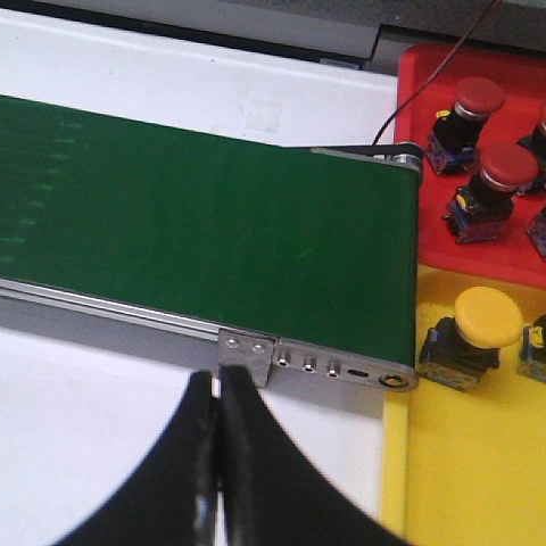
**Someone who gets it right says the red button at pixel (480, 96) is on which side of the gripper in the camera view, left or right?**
right

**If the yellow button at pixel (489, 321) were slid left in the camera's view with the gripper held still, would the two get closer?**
yes

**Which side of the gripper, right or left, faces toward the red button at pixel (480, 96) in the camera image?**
right

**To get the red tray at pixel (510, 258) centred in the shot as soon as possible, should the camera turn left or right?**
right

